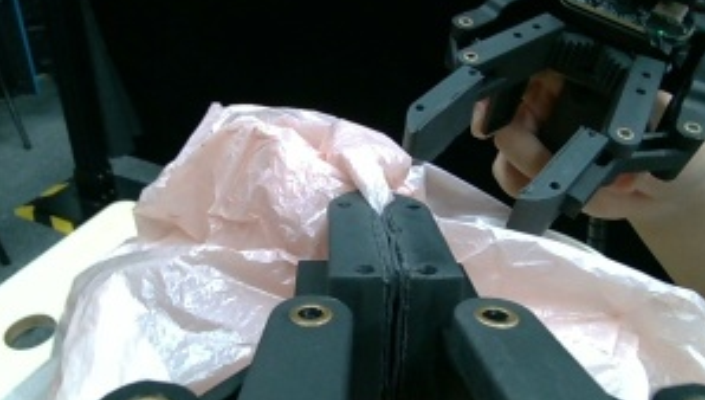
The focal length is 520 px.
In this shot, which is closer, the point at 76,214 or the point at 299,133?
the point at 299,133

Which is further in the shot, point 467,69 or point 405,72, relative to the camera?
point 405,72

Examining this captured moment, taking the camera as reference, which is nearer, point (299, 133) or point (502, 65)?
point (299, 133)

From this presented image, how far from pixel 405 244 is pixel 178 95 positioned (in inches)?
62.06

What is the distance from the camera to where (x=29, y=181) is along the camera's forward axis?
6.067 ft

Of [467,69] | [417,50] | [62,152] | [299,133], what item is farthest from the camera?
[62,152]

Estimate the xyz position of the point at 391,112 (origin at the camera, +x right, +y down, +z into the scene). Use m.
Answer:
(0.096, -0.218, 1.298)

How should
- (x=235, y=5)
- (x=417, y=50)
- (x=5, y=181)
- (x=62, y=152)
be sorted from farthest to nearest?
1. (x=62, y=152)
2. (x=5, y=181)
3. (x=235, y=5)
4. (x=417, y=50)

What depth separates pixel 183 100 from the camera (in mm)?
1545

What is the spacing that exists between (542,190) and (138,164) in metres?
1.804

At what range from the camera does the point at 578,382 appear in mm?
60

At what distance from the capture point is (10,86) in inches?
87.15

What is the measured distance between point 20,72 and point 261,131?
2.560 meters

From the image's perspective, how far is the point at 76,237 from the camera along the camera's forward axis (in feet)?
2.152

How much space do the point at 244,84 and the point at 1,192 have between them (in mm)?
1054

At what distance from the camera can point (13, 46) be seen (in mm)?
2102

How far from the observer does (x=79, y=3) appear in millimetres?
1462

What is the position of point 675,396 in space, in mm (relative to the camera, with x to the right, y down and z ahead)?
(37, 22, 59)

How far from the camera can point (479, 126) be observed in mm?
229

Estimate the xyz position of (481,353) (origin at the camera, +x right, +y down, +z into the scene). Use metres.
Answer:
(0.017, 0.020, 0.066)

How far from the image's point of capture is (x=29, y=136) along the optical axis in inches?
83.56

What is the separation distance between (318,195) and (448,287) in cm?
5.5

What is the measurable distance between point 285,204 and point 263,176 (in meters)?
0.012
